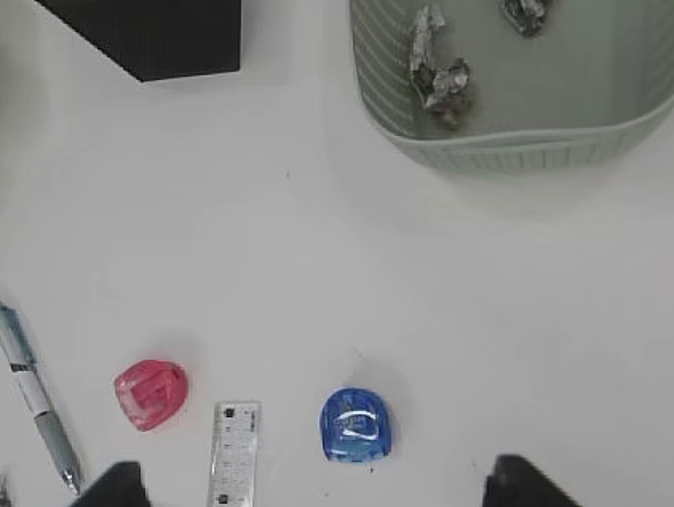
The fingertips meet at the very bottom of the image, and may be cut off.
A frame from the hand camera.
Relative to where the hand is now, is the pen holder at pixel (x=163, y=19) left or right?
left
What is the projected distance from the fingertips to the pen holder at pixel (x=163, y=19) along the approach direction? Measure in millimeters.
357 millimeters
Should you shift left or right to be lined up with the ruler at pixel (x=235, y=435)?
left
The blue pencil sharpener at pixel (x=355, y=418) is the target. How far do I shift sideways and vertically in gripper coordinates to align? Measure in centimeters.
2.9 centimeters to the right / 15.3 centimeters down
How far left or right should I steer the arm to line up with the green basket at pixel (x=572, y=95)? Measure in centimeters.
14.9 centimeters to the right
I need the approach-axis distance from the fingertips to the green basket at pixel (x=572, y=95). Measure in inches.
13.2 inches
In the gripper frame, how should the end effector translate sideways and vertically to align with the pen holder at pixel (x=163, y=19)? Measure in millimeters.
72 millimeters to the left / 43 millimeters up
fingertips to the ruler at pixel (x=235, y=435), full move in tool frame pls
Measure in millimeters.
39 millimeters to the left / 183 millimeters down / 295 millimeters forward
